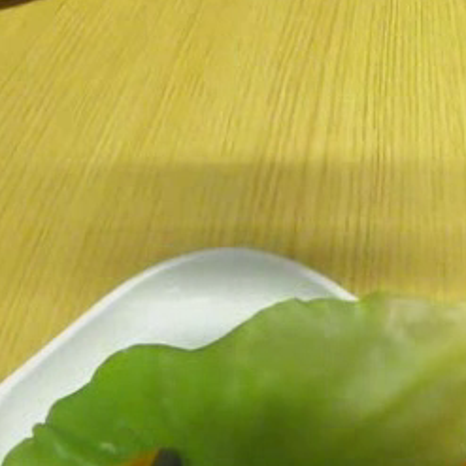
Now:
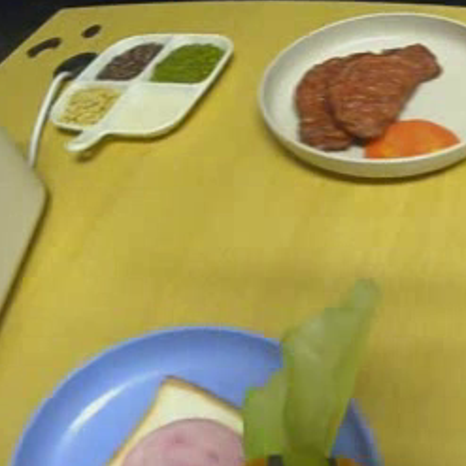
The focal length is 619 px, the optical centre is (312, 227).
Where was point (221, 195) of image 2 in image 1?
out of view
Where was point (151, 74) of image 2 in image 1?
out of view
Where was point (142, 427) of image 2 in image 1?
out of view
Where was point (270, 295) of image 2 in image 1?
out of view
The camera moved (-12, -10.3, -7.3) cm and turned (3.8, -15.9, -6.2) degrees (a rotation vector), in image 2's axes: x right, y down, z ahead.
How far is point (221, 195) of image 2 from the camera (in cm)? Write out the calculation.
In image 1: out of view, so can't triangulate
Estimated depth ≈ 44.7 cm
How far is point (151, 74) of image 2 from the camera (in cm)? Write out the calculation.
In image 1: out of view, so can't triangulate
Estimated depth ≈ 56.5 cm
